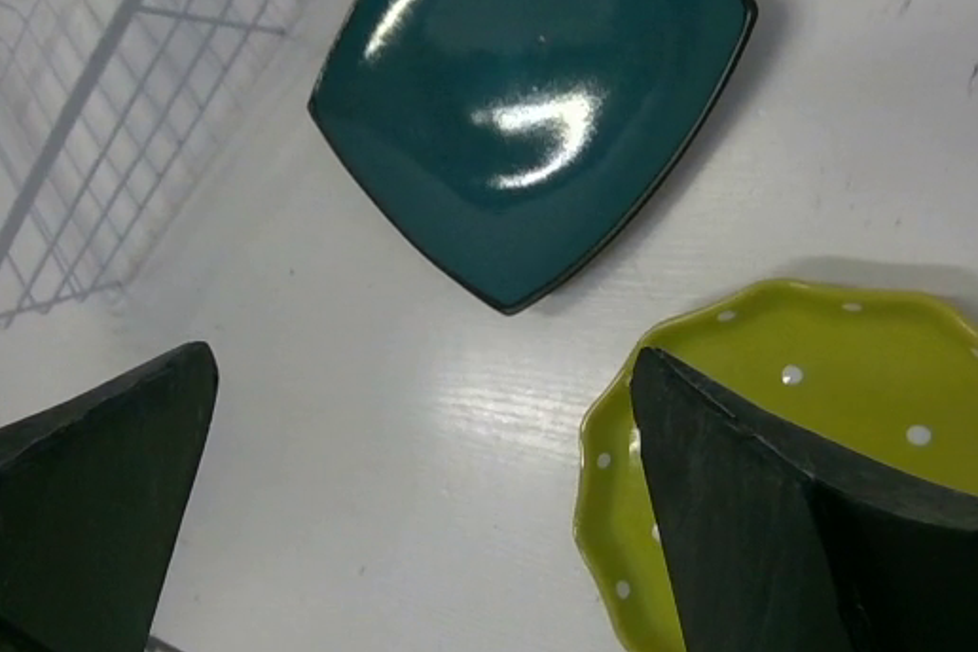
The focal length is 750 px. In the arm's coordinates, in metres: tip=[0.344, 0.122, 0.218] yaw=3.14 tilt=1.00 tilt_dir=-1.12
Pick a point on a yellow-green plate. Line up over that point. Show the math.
Yellow-green plate: at (831, 387)
Where the gripper would land: (695, 307)
Gap right in the picture ≈ 0.048 m
Gap up in the picture ≈ -0.030 m
Picture right, in the arm's axes = (cos(yaw), sin(yaw)) = (cos(3.14), sin(3.14)) = (-1.000, 0.002)
Picture up, in the arm's axes = (-sin(yaw), cos(yaw)) = (-0.002, -1.000)
Move = gap right × picture right + gap up × picture up = 0.048 × (-1.000, 0.002) + (-0.030) × (-0.002, -1.000) = (-0.048, 0.030) m
New position = tip + move = (0.344, 0.122) + (-0.048, 0.030) = (0.296, 0.152) m
Distance to move = √((-0.048)² + 0.030²) = 0.057 m
Lined up before the move (within 0.02 m)? 0.057 ≥ 0.02, so no
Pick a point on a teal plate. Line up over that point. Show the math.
Teal plate: at (537, 65)
Where the gripper would land: (695, 307)
Gap right in the picture ≈ -0.070 m
Gap up in the picture ≈ 0.106 m
Picture right, in the arm's axes = (cos(yaw), sin(yaw)) = (cos(3.14), sin(3.14)) = (-1.000, 0.002)
Picture up, in the arm's axes = (-sin(yaw), cos(yaw)) = (-0.002, -1.000)
Move = gap right × picture right + gap up × picture up = -0.070 × (-1.000, 0.002) + 0.106 × (-0.002, -1.000) = (0.070, -0.106) m
New position = tip + move = (0.344, 0.122) + (0.070, -0.106) = (0.414, 0.016) m
Distance to move = √(0.070² + (-0.106)²) = 0.127 m
Lined up before the move (within 0.02 m)? 0.127 ≥ 0.02, so no
